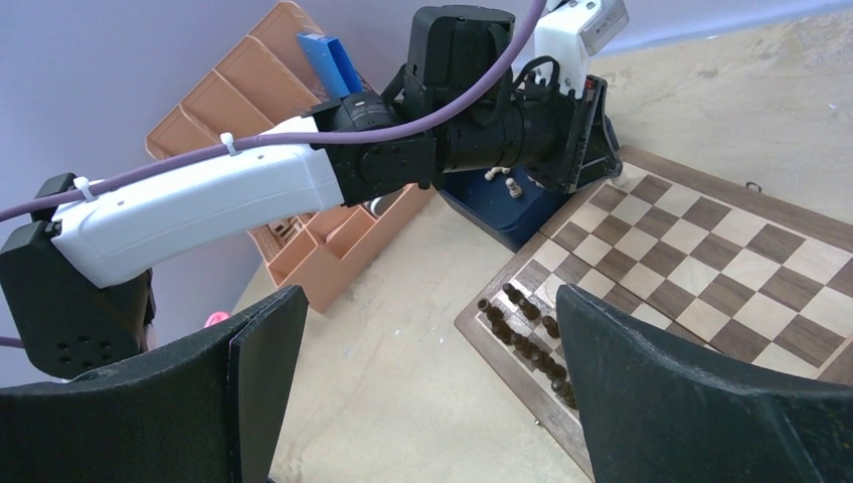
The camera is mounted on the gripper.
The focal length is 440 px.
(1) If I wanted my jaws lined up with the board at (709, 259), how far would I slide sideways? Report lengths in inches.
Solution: right by 9.7
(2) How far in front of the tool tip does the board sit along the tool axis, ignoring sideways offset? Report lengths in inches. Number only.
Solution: 6.0
